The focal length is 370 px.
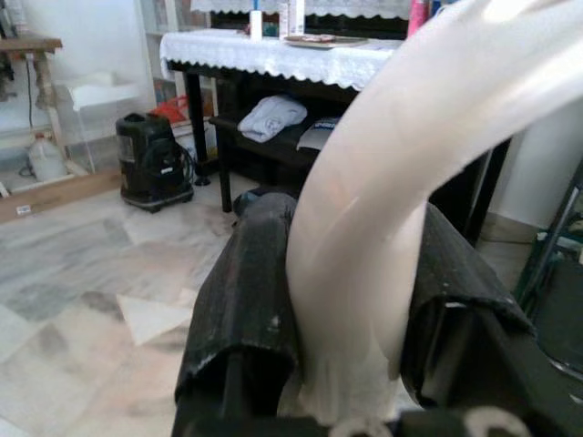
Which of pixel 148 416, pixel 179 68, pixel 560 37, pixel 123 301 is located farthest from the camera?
pixel 179 68

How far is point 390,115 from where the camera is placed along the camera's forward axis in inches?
2.78

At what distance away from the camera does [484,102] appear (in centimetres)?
6.3

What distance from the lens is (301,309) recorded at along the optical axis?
2.52 inches

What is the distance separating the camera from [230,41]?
4.486 ft

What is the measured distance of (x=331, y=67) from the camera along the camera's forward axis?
3.681 ft

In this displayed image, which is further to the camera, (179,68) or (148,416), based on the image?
(179,68)

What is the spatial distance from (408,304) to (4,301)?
1484mm

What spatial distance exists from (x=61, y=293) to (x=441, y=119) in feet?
4.668

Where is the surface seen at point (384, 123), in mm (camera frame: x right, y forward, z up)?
(18, 72, 17)

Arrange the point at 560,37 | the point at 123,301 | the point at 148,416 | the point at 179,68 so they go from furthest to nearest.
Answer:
the point at 179,68
the point at 123,301
the point at 148,416
the point at 560,37

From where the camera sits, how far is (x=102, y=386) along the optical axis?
932 millimetres

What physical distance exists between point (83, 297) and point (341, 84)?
3.493 ft

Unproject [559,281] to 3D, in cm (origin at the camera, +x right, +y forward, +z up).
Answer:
(57.5, 79.6, -14.9)

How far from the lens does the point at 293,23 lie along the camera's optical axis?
1292 millimetres

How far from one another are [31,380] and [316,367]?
1.178 metres

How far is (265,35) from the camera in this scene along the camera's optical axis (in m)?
1.411

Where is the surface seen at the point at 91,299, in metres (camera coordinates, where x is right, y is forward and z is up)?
(-0.655, 1.196, -0.280)

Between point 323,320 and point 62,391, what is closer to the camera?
point 323,320

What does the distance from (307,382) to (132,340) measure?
44.73 inches

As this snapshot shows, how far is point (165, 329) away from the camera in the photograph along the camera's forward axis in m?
1.092

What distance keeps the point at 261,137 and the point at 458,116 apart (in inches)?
48.48

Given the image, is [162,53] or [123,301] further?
[162,53]
